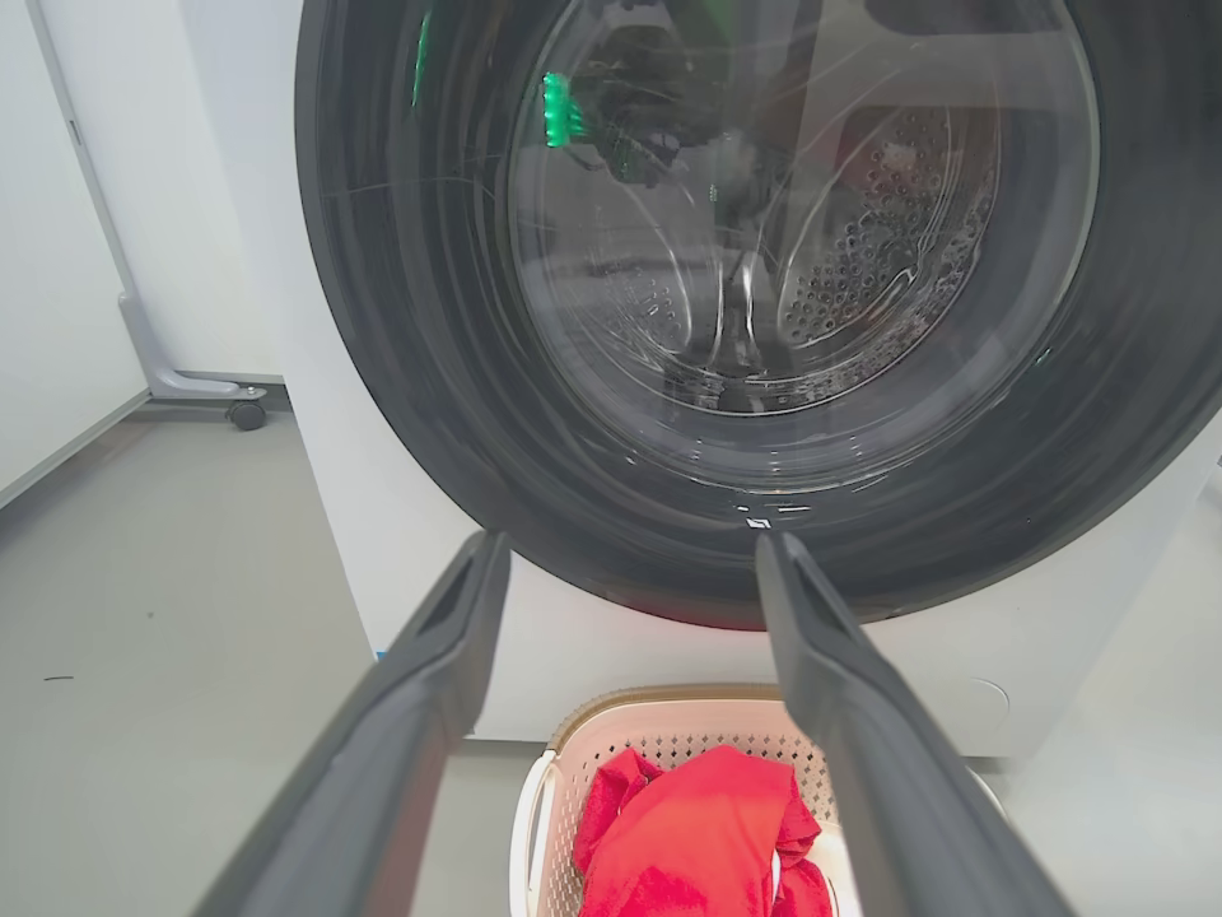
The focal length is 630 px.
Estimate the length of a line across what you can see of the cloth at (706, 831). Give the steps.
Real size ≈ 17.4 cm
Edge pixels: (578, 831), (819, 831)
Size in the image = 819 - 578 = 241 px
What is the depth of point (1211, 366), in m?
0.30
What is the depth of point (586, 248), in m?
0.34
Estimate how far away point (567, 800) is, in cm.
41.9
